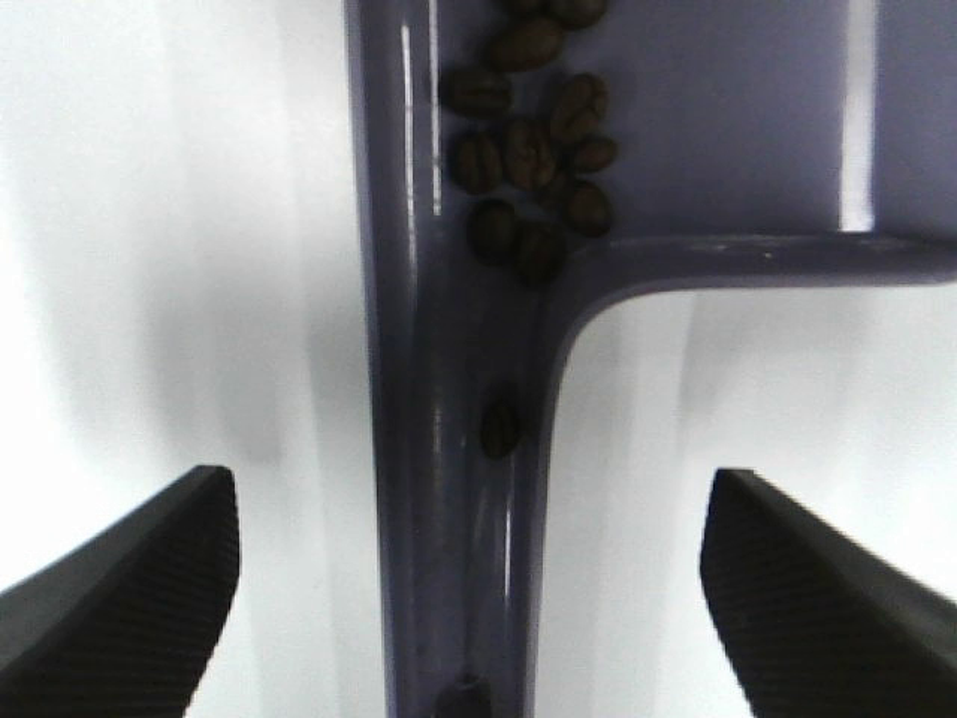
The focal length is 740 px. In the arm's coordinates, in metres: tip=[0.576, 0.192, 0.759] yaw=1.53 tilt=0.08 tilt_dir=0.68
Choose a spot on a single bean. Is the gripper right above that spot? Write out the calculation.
Single bean: pixel (501, 427)
Going straight down, the gripper lands at: (460, 368)
Offset right in the picture ≈ 0.011 m
Offset up in the picture ≈ -0.014 m
Picture right, in the arm's axes = (cos(yaw), sin(yaw)) = (cos(1.53), sin(1.53)) = (0.041, 0.999)
Picture up, in the arm's axes = (-sin(yaw), cos(yaw)) = (-0.999, 0.041)
Move = offset right × picture right + offset up × picture up = 0.011 × (0.041, 0.999) + (-0.014) × (-0.999, 0.041) = (0.014, 0.010) m
Goal = tip + move = (0.576, 0.192) + (0.014, 0.010) = (0.590, 0.202) m
Length of the move = √(0.014² + 0.010²) = 0.017 m
Lined up (within 0.02 m)? 0.017 < 0.02, so yes
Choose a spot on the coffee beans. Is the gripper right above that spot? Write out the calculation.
Coffee beans: pixel (533, 142)
Going straight down, the gripper lands at: (460, 368)
Offset right in the picture ≈ 0.014 m
Offset up in the picture ≈ 0.052 m
Picture right, in the arm's axes = (cos(yaw), sin(yaw)) = (cos(1.53), sin(1.53)) = (0.041, 0.999)
Picture up, in the arm's axes = (-sin(yaw), cos(yaw)) = (-0.999, 0.041)
Move = offset right × picture right + offset up × picture up = 0.014 × (0.041, 0.999) + 0.052 × (-0.999, 0.041) = (-0.051, 0.016) m
Goal = tip + move = (0.576, 0.192) + (-0.051, 0.016) = (0.525, 0.208) m
Length of the move = √((-0.051)² + 0.016²) = 0.053 m
Lined up (within 0.02 m)? 0.053 ≥ 0.02, so no
